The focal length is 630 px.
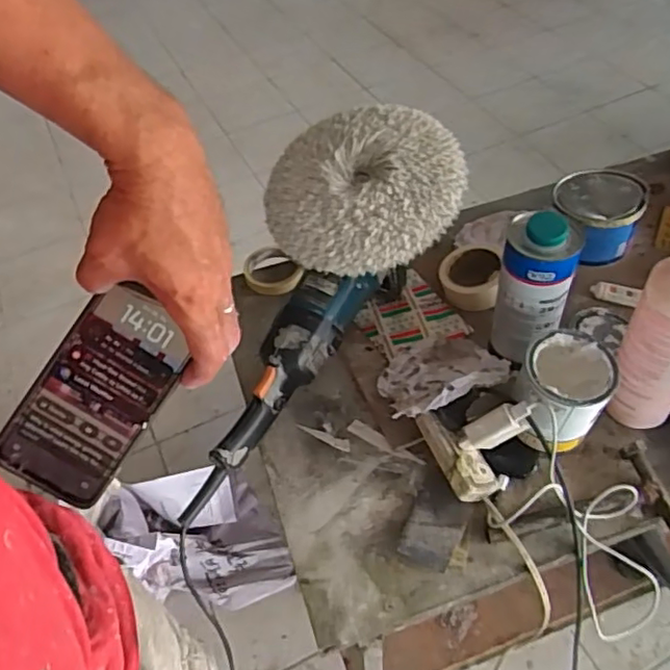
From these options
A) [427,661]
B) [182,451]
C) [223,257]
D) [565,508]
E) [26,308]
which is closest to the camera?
[223,257]

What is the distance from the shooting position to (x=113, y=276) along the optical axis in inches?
15.47

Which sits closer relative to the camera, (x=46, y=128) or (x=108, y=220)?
(x=108, y=220)

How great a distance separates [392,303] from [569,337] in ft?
0.980

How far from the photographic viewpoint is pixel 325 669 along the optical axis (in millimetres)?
1255

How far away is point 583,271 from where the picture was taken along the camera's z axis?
3.162ft

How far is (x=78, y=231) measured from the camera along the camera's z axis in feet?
7.646

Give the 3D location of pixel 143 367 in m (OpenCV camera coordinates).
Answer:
(-0.137, 0.023, 0.449)

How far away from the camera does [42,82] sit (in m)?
0.325

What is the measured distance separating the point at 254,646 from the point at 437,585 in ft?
2.435

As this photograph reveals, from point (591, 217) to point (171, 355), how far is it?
2.373ft

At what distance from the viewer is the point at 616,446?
30.87 inches

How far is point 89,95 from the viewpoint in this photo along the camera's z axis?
1.076 ft

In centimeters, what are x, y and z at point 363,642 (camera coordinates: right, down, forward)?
(3.2, 33.9, 69.1)

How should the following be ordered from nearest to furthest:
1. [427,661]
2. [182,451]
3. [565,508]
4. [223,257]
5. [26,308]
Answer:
[223,257], [565,508], [427,661], [182,451], [26,308]

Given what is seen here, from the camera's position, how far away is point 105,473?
455 millimetres

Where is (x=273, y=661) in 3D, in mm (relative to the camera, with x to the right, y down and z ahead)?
(-124, 655, 1260)

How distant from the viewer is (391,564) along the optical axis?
0.706 m

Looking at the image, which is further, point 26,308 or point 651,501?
point 26,308

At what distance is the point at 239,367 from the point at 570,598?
76.4 centimetres

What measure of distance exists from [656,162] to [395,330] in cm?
66.1

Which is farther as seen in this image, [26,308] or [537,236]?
[26,308]

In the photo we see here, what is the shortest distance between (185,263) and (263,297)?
612 mm
